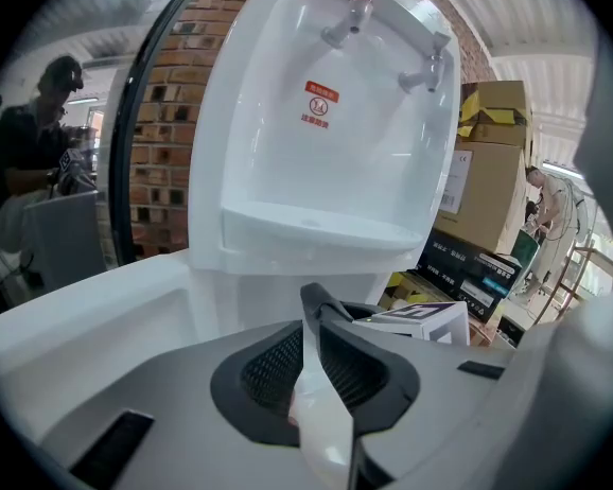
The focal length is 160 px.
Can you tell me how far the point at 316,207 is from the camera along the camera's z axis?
0.16m

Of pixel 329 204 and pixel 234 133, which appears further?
pixel 329 204

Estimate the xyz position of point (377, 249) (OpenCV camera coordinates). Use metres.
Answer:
(0.056, 0.004, 0.121)

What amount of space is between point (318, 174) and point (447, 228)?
0.33 metres

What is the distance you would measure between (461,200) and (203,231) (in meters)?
0.44

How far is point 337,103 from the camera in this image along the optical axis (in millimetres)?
120

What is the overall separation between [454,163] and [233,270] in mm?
457

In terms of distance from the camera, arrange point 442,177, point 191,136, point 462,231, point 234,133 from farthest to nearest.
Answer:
point 191,136, point 462,231, point 442,177, point 234,133

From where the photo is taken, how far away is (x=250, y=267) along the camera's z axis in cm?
12.8

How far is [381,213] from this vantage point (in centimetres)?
18.7

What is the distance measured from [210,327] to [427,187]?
32.4 cm

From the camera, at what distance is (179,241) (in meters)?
0.42

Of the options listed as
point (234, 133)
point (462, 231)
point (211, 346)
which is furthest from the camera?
point (462, 231)

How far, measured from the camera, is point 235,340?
0.251ft

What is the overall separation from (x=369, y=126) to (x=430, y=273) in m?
0.45

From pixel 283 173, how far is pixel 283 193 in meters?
0.02

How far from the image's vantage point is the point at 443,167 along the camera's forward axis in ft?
0.51

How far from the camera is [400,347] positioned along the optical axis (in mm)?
64

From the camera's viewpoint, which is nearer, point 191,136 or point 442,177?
point 442,177

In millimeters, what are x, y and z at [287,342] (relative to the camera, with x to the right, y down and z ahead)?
(-11, 57, 87)

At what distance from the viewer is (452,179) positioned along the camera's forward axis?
261mm

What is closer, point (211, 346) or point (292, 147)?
point (211, 346)

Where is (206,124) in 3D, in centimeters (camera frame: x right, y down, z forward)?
(-6.8, -7.9, 8.1)
